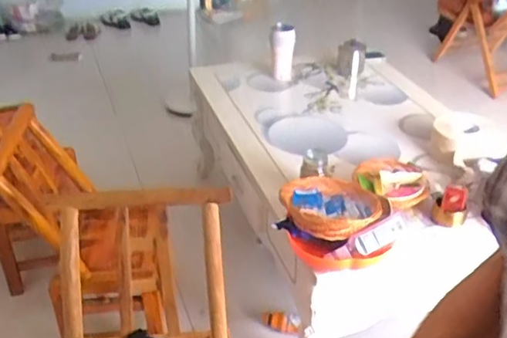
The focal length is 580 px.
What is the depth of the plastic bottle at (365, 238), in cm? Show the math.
Opposite edges: (333, 256), (404, 215)
Real size ≈ 18.4 cm
Size in the image = √((404 − 333)² + (256 − 215)²) = 82 px
Distance from the camera = focal length × real size ÷ size in the image = 580 × 18.4 ÷ 82 = 130.1 cm
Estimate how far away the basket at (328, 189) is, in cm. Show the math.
Opposite edges: (280, 189), (386, 211)
Real size ≈ 25.9 cm
Size in the image = √((386 − 280)² + (211 − 189)²) = 108 px
Distance from the camera = focal length × real size ÷ size in the image = 580 × 25.9 ÷ 108 = 139.1 cm
